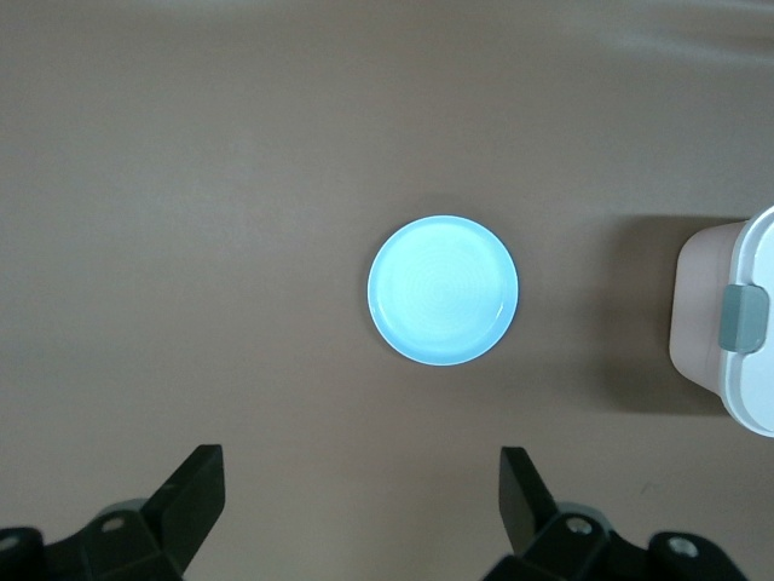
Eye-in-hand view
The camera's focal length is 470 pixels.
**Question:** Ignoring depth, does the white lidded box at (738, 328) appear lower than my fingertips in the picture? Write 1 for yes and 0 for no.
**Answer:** 0

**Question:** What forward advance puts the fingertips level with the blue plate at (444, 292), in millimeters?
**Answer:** 433

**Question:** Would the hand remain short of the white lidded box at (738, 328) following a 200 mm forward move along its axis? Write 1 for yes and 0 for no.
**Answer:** 1

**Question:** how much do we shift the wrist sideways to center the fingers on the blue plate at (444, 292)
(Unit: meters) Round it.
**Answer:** right 0.08

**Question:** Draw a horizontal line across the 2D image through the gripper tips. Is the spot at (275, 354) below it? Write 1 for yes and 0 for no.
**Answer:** 0

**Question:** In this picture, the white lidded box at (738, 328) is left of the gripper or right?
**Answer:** right

